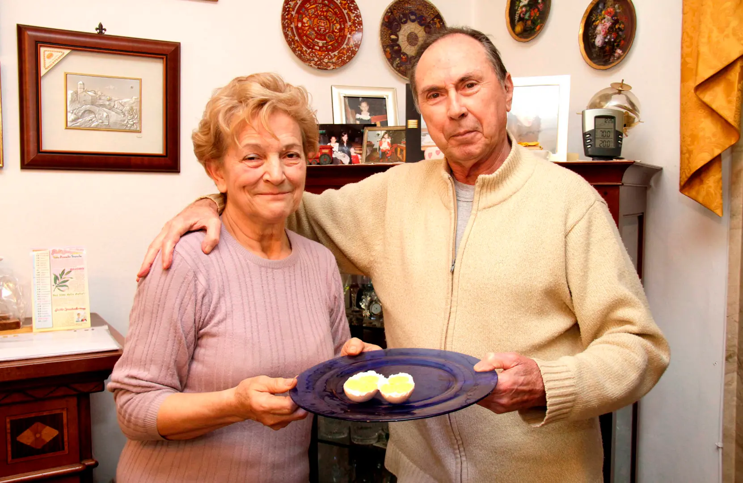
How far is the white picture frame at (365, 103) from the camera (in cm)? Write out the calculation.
Endpoints: (331, 105), (397, 108)
Actual size ~ 34.2 cm
Apparent size = sqrt((397 - 331)**2 + (108 - 105)**2) = 66 px
Focal length ~ 560 px
Distance = focal length * actual size / apparent size = 560 * 34.2 / 66 = 290.2 cm
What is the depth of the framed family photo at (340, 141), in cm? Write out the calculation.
Endpoints: (318, 126), (372, 126)
Actual size ~ 24.7 cm
Apparent size = 372 - 318 = 54 px
Distance = focal length * actual size / apparent size = 560 * 24.7 / 54 = 256.1 cm
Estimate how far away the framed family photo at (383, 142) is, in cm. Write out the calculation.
Endpoints: (362, 144), (405, 144)
Actual size ~ 19.3 cm
Apparent size = 405 - 362 = 43 px
Distance = focal length * actual size / apparent size = 560 * 19.3 / 43 = 251.3 cm
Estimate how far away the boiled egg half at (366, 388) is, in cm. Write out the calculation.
Endpoints: (346, 380), (384, 380)
Actual size ~ 8.0 cm
Apparent size = 384 - 346 = 38 px
Distance = focal length * actual size / apparent size = 560 * 8.0 / 38 = 117.9 cm
